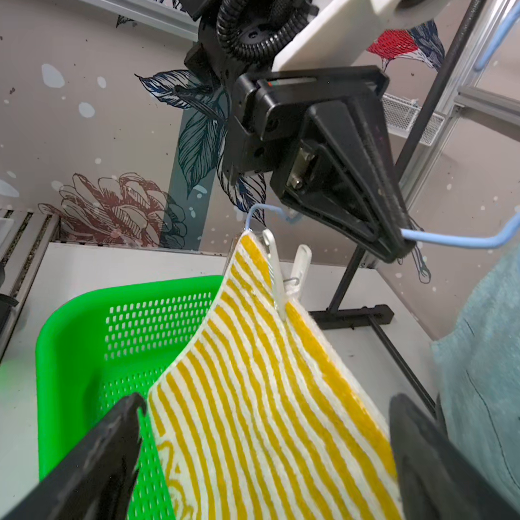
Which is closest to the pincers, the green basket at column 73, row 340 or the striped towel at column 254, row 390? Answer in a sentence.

Comparing the green basket at column 73, row 340 with the striped towel at column 254, row 390, the fingertips are nearer to the striped towel.

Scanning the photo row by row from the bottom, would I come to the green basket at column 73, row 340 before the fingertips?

No.

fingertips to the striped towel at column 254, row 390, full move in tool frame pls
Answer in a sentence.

In the gripper's own frame, the offset from the fingertips to the striped towel at column 254, row 390 is 0.009 m to the left, 0.131 m down and 0.109 m forward.

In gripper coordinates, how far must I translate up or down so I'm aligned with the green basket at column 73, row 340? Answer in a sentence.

The up/down move of the end effector in its own frame that lines it up with the green basket at column 73, row 340 is 0.168 m down.

